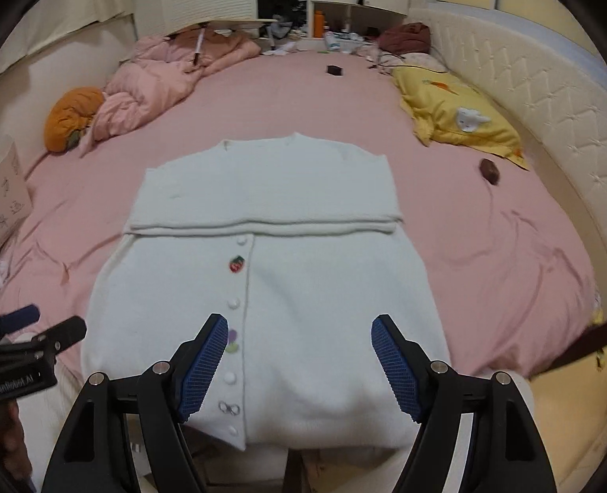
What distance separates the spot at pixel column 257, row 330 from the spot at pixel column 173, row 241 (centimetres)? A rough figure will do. Straight line: 19 cm.
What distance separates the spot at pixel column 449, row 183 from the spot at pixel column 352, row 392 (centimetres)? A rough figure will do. Straight line: 44 cm.
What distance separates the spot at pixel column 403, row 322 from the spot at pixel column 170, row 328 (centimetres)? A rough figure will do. Straight line: 28 cm.
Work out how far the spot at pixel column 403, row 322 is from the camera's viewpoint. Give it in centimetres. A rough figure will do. The depth is 26 cm.
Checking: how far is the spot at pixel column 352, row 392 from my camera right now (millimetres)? Close to 222 mm.
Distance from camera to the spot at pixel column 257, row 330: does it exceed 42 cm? no
